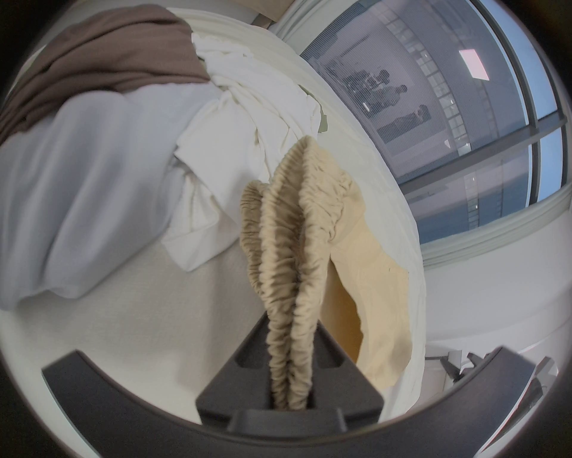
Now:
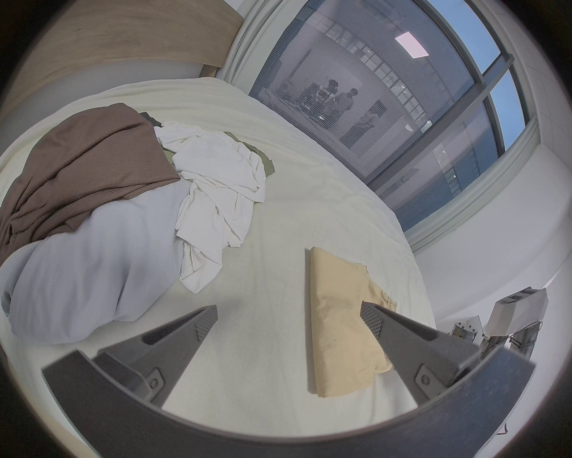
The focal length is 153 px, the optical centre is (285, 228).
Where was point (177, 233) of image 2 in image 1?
[176, 152]
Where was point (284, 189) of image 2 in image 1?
[334, 154]
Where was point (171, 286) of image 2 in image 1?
[144, 249]
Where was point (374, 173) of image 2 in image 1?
[405, 177]
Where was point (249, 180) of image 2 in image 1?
[306, 120]
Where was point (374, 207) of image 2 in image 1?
[403, 211]
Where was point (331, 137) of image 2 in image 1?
[371, 126]
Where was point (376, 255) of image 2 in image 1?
[402, 263]
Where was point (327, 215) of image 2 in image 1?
[371, 202]
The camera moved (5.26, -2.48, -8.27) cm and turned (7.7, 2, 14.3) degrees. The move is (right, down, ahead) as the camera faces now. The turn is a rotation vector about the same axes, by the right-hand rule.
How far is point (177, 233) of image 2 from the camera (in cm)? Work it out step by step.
In image 1: (176, 152)
Lens distortion: too large to triangulate
Estimated depth ≈ 16.2 cm
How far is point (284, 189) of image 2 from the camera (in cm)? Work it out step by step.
In image 1: (334, 154)
Lens distortion: too large to triangulate
Estimated depth ≈ 37.3 cm
